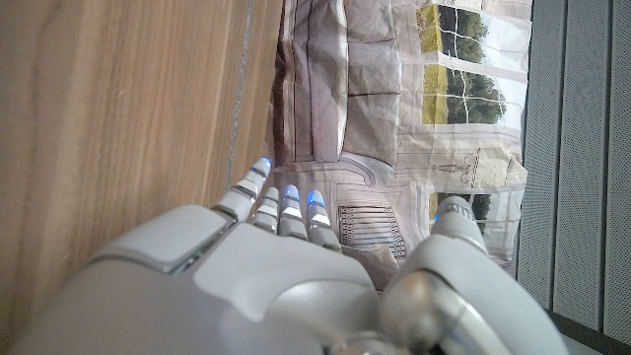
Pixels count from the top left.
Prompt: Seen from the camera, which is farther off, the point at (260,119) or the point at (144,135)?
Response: The point at (260,119).

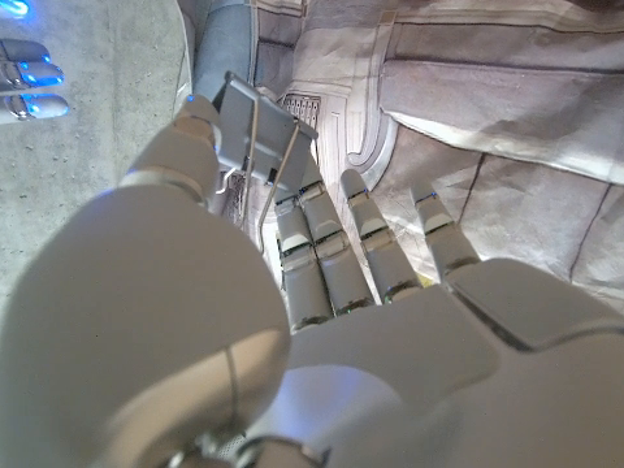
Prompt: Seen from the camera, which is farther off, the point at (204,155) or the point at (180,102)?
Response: The point at (180,102).

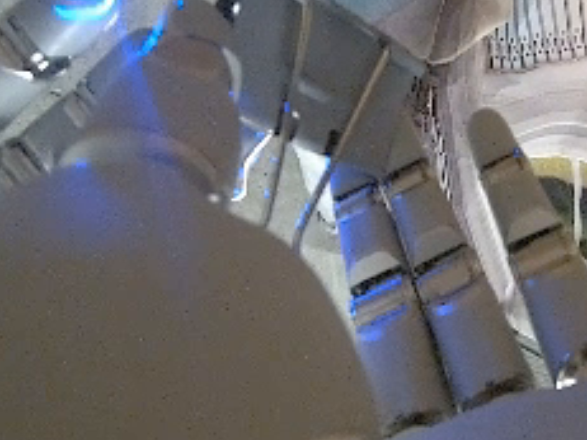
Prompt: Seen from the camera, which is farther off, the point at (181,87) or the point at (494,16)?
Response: The point at (494,16).

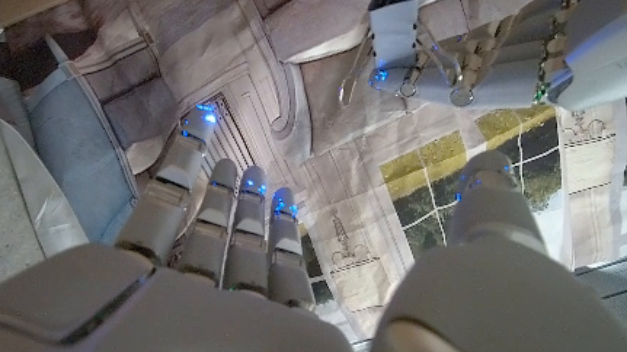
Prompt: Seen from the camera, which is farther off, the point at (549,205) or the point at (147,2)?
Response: The point at (549,205).

